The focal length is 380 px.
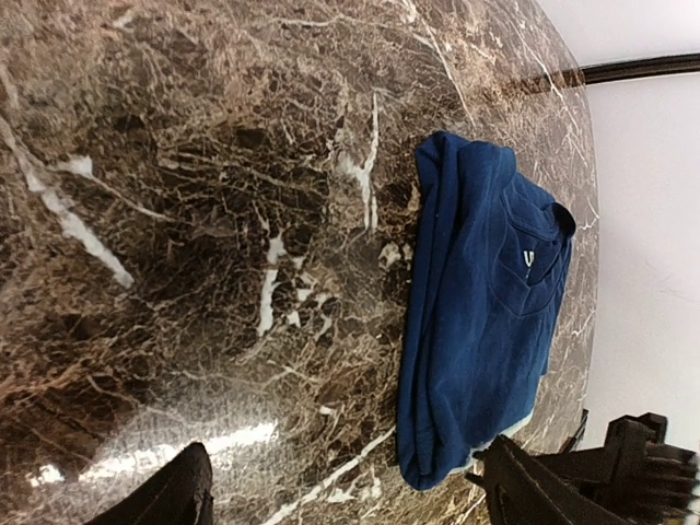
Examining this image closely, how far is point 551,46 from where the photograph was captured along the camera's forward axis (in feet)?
1.37

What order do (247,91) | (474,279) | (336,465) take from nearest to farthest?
(247,91), (336,465), (474,279)

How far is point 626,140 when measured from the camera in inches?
23.08

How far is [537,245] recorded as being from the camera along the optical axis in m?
0.26

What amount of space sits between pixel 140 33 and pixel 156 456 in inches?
5.96

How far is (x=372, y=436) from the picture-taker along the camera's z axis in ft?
0.61

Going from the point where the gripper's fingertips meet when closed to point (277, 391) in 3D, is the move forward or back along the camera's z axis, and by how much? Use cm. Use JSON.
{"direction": "forward", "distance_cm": 5.4}

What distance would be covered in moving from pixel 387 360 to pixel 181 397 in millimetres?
108

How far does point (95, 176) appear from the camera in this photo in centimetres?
9.9

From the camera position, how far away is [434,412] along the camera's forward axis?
0.602 ft

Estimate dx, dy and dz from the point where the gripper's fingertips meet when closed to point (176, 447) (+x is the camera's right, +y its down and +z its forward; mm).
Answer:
(-63, 13, 25)

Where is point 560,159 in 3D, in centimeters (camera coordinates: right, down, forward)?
(27.3, -13.0, 39.9)

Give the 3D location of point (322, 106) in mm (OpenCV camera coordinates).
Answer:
(-8, -70, 157)

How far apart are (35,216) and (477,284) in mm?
203

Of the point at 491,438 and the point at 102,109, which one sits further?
the point at 491,438

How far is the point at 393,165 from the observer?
188mm

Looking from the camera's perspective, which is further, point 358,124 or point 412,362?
point 412,362

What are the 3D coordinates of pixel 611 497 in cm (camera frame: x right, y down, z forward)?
(13.3, 11.4, 12.5)

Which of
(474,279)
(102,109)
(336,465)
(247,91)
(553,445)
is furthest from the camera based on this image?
(553,445)

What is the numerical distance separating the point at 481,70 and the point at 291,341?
0.25 m

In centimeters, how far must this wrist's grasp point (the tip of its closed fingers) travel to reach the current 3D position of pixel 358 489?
11.3

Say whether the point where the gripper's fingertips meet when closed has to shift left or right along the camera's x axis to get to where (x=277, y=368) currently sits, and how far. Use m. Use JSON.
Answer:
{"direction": "left", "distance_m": 0.028}

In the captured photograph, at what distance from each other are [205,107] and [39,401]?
0.379ft

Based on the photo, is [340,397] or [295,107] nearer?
[295,107]

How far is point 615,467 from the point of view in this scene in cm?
13.2

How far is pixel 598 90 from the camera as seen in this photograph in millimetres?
618

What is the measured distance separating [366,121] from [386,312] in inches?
3.77
